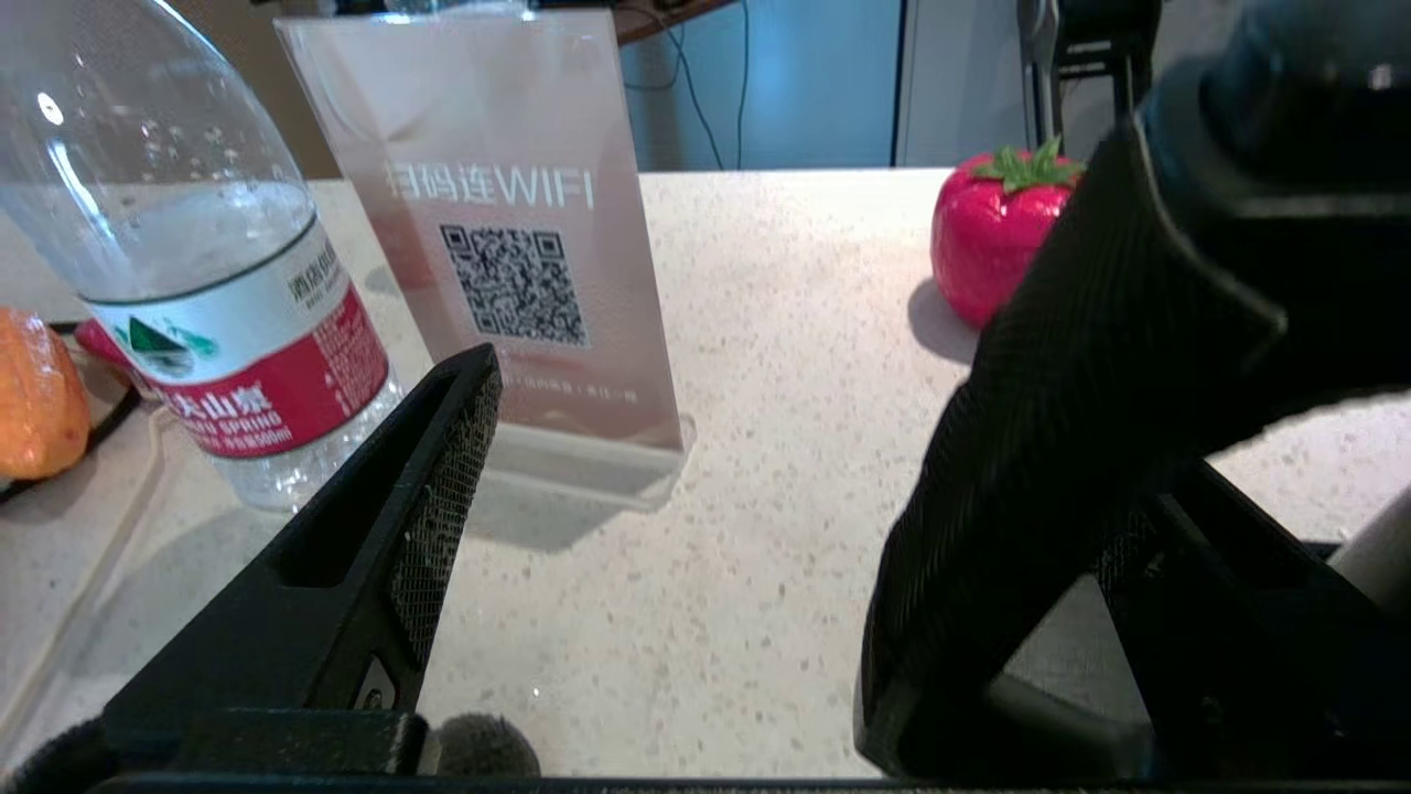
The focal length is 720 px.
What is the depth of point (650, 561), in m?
0.246
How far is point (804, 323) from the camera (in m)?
0.333
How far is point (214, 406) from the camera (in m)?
0.199
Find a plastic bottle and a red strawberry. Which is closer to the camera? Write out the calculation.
Plastic bottle: at (154, 194), depth ≈ 16.6 cm
Red strawberry: at (1006, 189), depth ≈ 27.9 cm
Comparison: 16.6 < 27.9
Closer to the camera: plastic bottle
